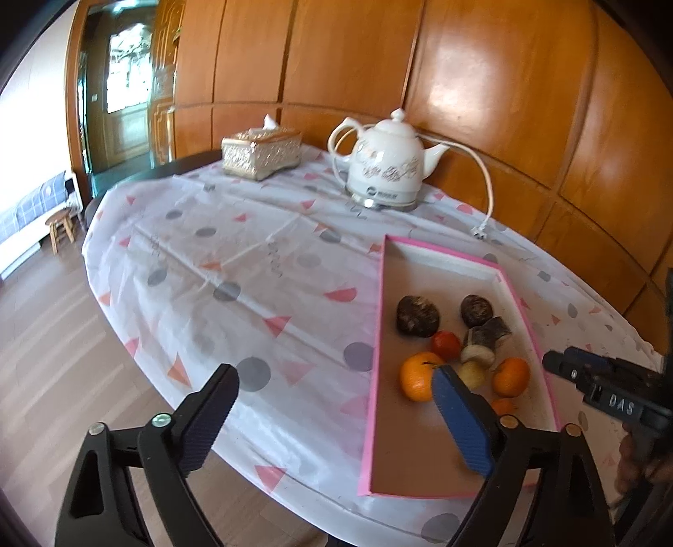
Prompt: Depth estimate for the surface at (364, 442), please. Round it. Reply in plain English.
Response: Somewhere near 17cm.

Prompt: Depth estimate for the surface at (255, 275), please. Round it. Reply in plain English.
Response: Somewhere near 28cm.

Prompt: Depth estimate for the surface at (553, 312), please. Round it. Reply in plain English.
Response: Somewhere near 33cm.

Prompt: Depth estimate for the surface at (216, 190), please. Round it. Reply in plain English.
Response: Somewhere near 45cm.

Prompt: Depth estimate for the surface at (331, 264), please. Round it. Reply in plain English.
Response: Somewhere near 32cm.

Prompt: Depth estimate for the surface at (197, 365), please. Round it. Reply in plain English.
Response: Somewhere near 20cm.

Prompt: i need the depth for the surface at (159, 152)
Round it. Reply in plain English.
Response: It's 176cm away.

